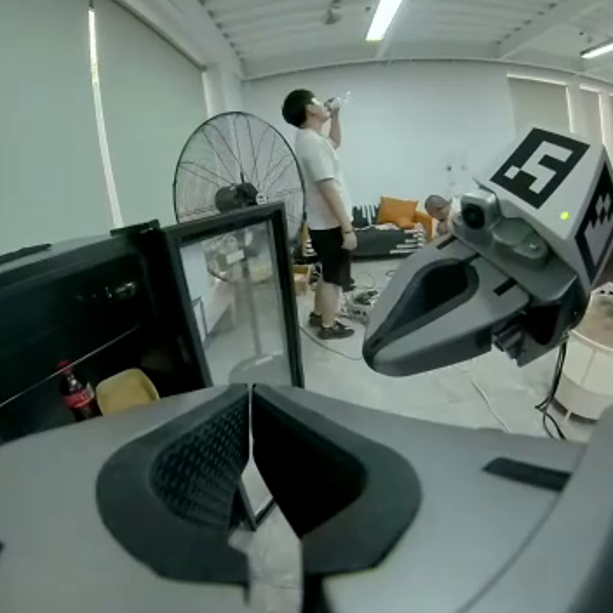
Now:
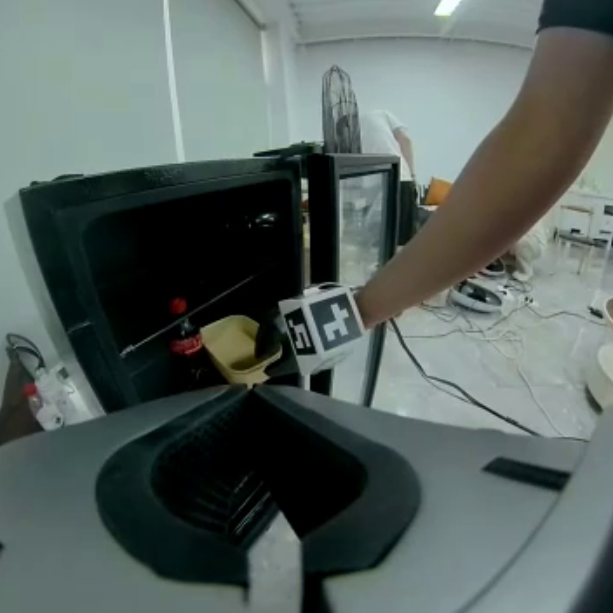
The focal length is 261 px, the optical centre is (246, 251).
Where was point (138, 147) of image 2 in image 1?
[71, 204]
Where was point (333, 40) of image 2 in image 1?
[276, 75]
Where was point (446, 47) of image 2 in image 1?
[384, 70]
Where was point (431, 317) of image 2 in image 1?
hidden
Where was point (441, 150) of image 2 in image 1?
[392, 170]
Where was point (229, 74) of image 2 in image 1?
[167, 119]
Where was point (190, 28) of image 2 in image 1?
[123, 81]
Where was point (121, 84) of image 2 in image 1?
[50, 146]
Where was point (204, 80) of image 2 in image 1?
[140, 130]
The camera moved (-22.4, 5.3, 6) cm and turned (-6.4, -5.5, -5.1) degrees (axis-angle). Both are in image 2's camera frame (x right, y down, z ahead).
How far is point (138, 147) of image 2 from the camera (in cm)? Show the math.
In image 1: (71, 204)
Lens distortion: too large to triangulate
Depth by eye: about 115.2 cm
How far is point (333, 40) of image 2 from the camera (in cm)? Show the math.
In image 1: (276, 75)
Lens distortion: too large to triangulate
Depth by eye: about 314.3 cm
